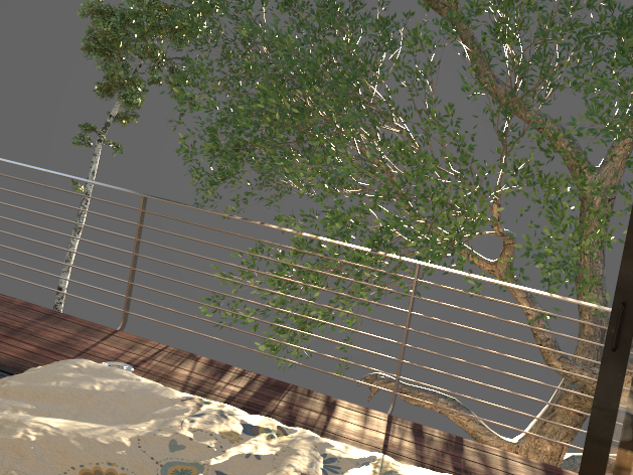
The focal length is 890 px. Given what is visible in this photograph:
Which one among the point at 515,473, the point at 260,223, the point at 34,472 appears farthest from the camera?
the point at 260,223

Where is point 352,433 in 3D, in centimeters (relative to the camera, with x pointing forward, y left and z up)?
(415, -17, -89)

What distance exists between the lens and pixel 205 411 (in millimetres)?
2531

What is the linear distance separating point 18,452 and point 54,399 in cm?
39

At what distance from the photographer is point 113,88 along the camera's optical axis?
2461 centimetres

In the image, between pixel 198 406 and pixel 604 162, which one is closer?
pixel 198 406

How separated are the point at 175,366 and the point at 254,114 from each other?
5598mm

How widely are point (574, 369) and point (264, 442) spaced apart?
883 cm

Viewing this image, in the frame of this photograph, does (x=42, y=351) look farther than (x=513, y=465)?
Yes

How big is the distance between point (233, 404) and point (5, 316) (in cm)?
155

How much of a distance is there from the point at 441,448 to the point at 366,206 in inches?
140

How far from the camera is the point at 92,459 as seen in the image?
2143 mm

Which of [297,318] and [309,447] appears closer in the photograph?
[309,447]

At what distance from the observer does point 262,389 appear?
179 inches

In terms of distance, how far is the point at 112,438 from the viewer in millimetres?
2244

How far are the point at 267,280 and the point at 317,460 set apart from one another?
6666 millimetres

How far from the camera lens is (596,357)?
11756mm

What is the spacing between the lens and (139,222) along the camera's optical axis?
511cm

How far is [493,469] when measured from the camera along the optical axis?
3.97m

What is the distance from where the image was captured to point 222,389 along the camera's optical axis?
14.6ft

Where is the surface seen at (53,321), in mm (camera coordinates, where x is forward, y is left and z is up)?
(5126, 1426, -451)

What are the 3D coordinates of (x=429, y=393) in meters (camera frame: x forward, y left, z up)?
(12.66, -1.60, -2.21)

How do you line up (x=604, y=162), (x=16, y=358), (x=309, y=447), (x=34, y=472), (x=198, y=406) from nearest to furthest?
(x=34, y=472) → (x=309, y=447) → (x=198, y=406) → (x=16, y=358) → (x=604, y=162)
